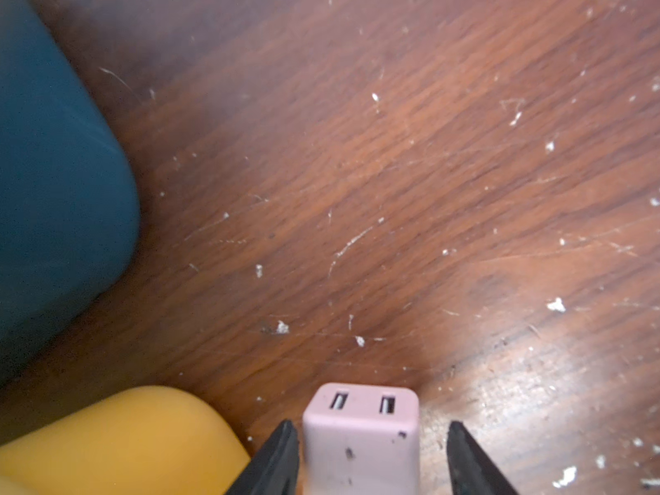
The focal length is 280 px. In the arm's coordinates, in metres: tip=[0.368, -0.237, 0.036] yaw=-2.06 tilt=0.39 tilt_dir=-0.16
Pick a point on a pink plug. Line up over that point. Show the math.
Pink plug: at (359, 420)
Where the gripper would land: (367, 426)
Error right in the picture ≈ -0.001 m
Error up in the picture ≈ 0.010 m
Picture right, in the arm's axes = (cos(yaw), sin(yaw)) = (cos(-2.06), sin(-2.06)) = (-0.470, -0.883)
Picture up, in the arm's axes = (-sin(yaw), cos(yaw)) = (0.883, -0.470)
Move = error right * picture right + error up * picture up = -0.001 * (-0.470, -0.883) + 0.010 * (0.883, -0.470) = (0.009, -0.004) m
New position = tip + move = (0.368, -0.237) + (0.009, -0.004) = (0.377, -0.241) m
Length of the move = sqrt(0.009^2 + (-0.004)^2) = 0.010 m
Lined up already (within 0.02 m)? 0.010 < 0.02, so yes
